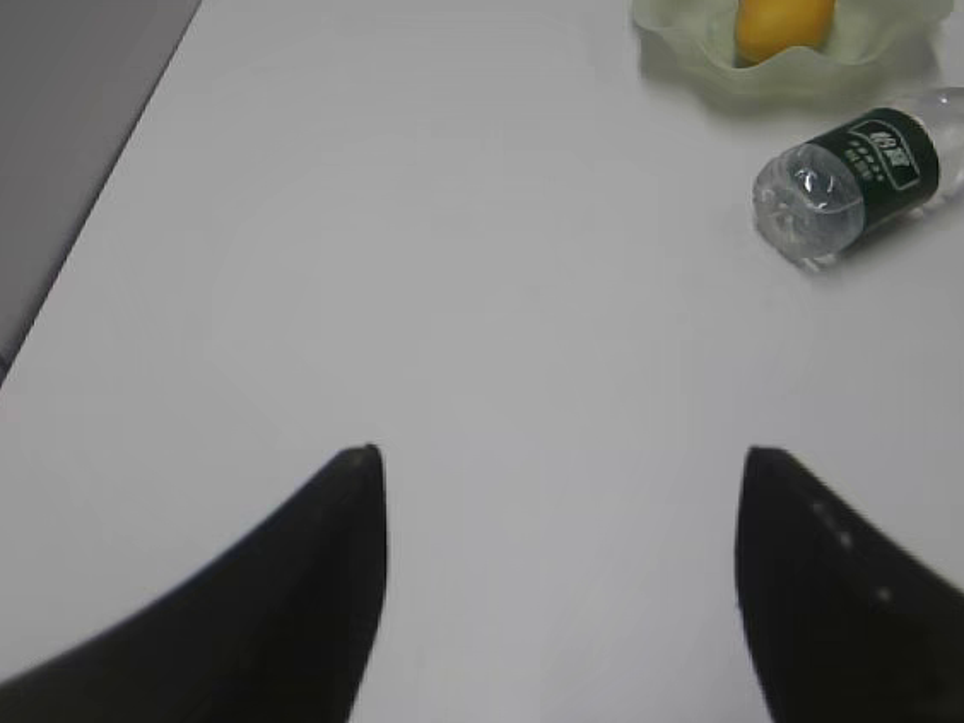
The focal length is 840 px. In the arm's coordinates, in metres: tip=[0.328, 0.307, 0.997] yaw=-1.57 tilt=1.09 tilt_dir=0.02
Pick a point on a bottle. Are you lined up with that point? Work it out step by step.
Bottle: pixel (903, 158)
Spot straight below the gripper: below the image
Error right in the image: about 0.171 m
Error up in the image: about 0.275 m
Image right, in the arm's axes = (cos(yaw), sin(yaw)) = (cos(-1.57), sin(-1.57)) = (0.001, -1.000)
Image up, in the arm's axes = (-sin(yaw), cos(yaw)) = (1.000, 0.001)
Move = error right * image right + error up * image up = 0.171 * (0.001, -1.000) + 0.275 * (1.000, 0.001) = (0.275, -0.171) m
New position = tip + move = (0.328, 0.307) + (0.275, -0.171) = (0.603, 0.136) m
Length of the move = sqrt(0.275^2 + (-0.171)^2) = 0.324 m
Lined up (within 0.02 m)? 0.324 >= 0.02, so no
